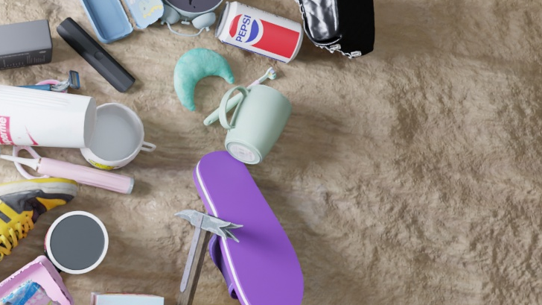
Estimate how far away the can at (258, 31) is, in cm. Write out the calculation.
Edges: (220, 19), (300, 46)
Real span across the line of sight ≈ 13.8 cm
Span in the image = sqrt((300 - 220)^2 + (46 - 19)^2) = 84 px
Focal length ≈ 680 px
Depth = focal length * real span / span in the image = 680 * 13.8 / 84 = 111.7 cm
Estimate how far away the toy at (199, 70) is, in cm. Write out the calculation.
Edges: (176, 93), (225, 59)
Real span across the line of sight ≈ 9.7 cm
Span in the image = sqrt((225 - 176)^2 + (93 - 59)^2) = 60 px
Depth = focal length * real span / span in the image = 680 * 9.7 / 60 = 109.9 cm
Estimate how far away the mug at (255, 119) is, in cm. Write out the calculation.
Edges: (255, 85), (255, 164)
Real span across the line of sight ≈ 12.2 cm
Span in the image = 164 - 85 = 79 px
Depth = focal length * real span / span in the image = 680 * 12.2 / 79 = 105.0 cm
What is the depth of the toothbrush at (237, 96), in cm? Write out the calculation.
Edges: (203, 123), (275, 70)
Real span across the line of sight ≈ 14.5 cm
Span in the image = sqrt((275 - 203)^2 + (123 - 70)^2) = 89 px
Depth = focal length * real span / span in the image = 680 * 14.5 / 89 = 110.8 cm
